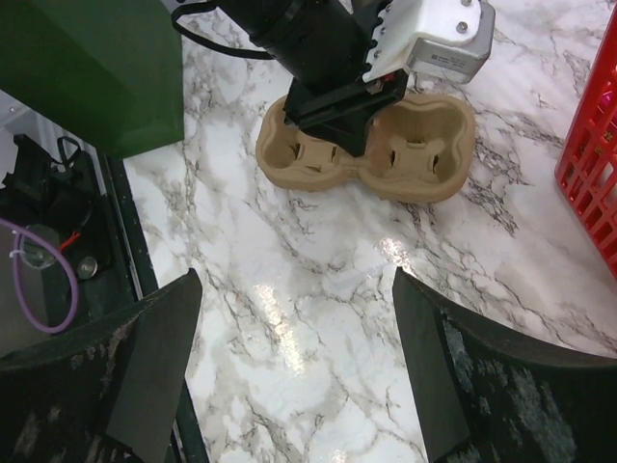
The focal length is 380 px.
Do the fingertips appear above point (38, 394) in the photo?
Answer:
yes
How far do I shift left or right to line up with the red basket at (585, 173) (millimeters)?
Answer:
right by 230 millimeters
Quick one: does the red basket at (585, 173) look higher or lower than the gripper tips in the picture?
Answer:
higher
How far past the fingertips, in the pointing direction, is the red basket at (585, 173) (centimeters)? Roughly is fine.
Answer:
15 centimeters
